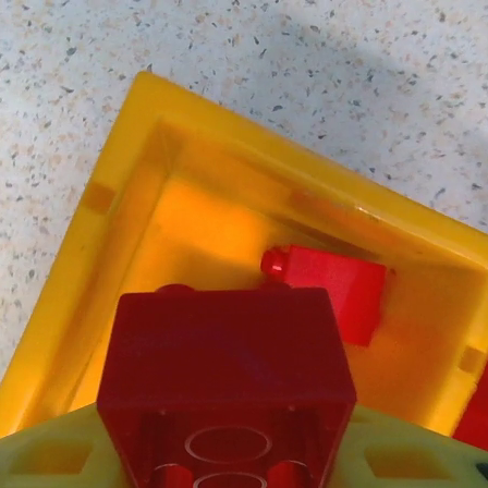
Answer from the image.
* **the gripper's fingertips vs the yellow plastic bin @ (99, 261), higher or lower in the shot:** lower
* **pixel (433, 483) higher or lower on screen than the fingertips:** lower
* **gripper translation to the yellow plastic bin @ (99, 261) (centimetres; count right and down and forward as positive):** -3.5, -2.1, 3.2
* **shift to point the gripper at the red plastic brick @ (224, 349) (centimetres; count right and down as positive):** -0.1, -3.4
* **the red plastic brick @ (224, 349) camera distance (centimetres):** 6.1
